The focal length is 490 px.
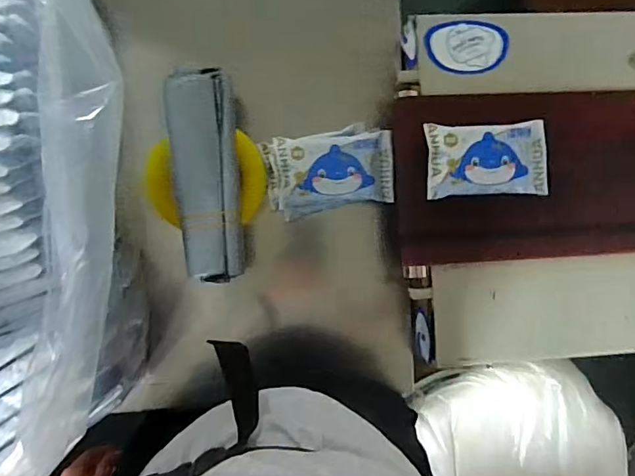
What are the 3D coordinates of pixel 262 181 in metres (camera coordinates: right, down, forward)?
(-0.065, -0.069, 0.599)

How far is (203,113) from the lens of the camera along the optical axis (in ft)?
1.819

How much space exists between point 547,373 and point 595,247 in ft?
1.002

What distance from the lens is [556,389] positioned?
826 millimetres

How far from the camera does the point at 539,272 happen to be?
586 millimetres

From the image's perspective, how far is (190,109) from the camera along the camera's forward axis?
0.554m

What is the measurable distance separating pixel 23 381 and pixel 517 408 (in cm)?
71.8

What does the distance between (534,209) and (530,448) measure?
44.4 cm

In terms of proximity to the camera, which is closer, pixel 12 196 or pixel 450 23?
pixel 12 196

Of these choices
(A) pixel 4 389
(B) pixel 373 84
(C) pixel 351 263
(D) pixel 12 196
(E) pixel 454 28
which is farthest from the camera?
(C) pixel 351 263

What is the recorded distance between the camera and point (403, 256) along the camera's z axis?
60.2cm

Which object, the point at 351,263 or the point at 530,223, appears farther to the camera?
the point at 351,263

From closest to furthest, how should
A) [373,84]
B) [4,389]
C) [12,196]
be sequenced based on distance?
[4,389]
[12,196]
[373,84]

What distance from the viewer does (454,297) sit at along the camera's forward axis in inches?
22.49

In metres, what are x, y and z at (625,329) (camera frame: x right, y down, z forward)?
(0.368, 0.109, 0.581)

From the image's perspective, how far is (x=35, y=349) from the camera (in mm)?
420

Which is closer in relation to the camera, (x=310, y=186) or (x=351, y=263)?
(x=310, y=186)

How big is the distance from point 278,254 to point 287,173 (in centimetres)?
50.6

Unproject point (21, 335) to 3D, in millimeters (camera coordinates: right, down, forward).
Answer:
(-245, 81, 423)

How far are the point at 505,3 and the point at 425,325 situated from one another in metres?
1.175

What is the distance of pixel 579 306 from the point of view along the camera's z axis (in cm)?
58.6

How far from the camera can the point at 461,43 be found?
57.8 centimetres

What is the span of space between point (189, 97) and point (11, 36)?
17.1 cm
